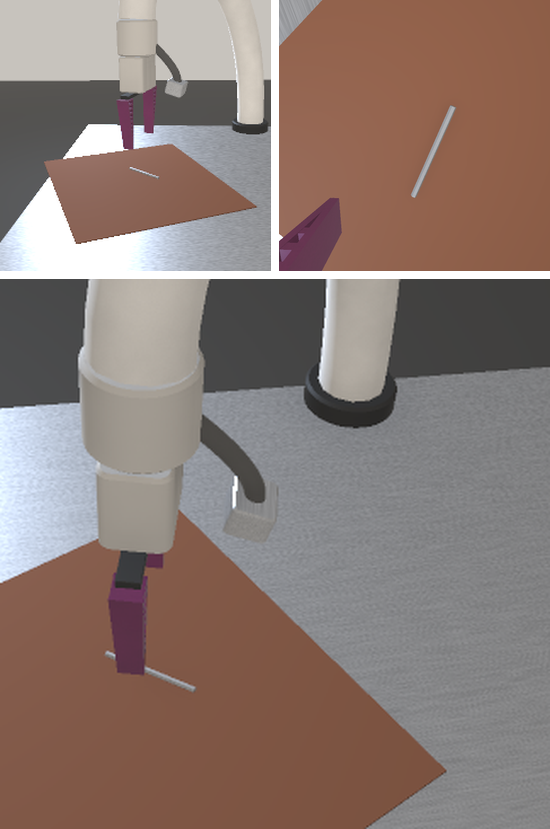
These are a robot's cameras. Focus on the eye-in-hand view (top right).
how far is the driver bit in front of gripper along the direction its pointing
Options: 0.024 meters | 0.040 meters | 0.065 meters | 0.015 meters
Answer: 0.065 meters
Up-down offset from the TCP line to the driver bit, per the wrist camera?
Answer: 0.009 meters up
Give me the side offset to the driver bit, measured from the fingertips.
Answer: 0.005 meters left
